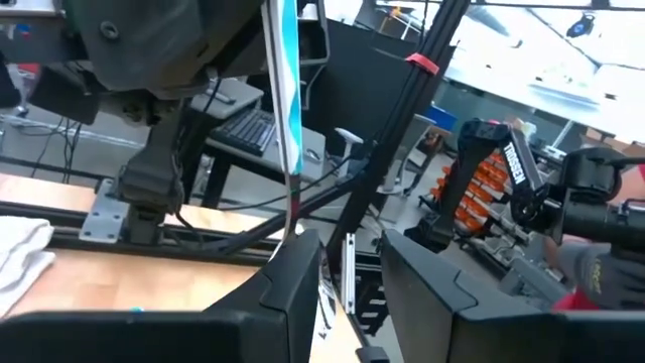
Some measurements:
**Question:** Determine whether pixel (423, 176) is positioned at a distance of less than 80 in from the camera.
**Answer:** No.

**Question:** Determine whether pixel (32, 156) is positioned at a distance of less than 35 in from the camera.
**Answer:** No.

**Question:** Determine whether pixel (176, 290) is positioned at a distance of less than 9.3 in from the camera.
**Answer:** No.

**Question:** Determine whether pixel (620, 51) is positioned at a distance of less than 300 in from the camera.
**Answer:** Yes.

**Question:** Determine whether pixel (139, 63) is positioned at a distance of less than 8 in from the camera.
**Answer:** Yes.

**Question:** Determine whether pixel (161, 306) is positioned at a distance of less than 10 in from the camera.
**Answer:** No.

